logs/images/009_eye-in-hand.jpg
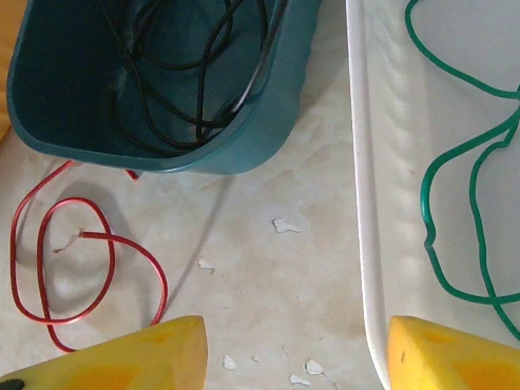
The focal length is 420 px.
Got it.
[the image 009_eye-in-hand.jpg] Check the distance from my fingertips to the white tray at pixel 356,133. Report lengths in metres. About 0.079 m straight-line.
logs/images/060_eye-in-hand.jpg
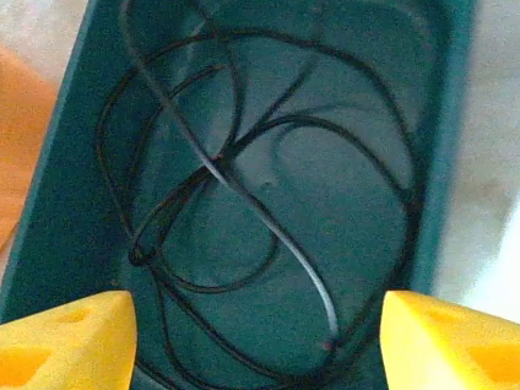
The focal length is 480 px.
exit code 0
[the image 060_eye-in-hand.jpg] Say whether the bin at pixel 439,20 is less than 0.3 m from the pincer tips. Yes.
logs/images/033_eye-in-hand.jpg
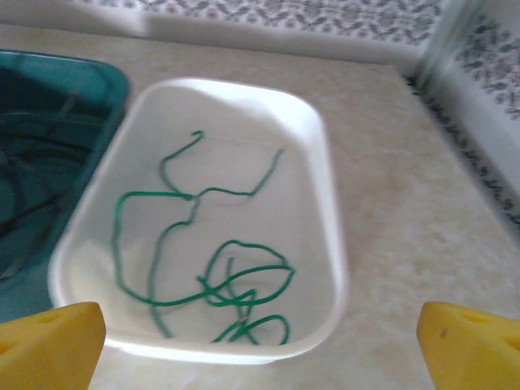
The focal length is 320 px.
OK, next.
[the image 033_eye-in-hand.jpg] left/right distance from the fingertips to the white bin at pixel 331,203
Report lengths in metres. Close to 0.051 m right.
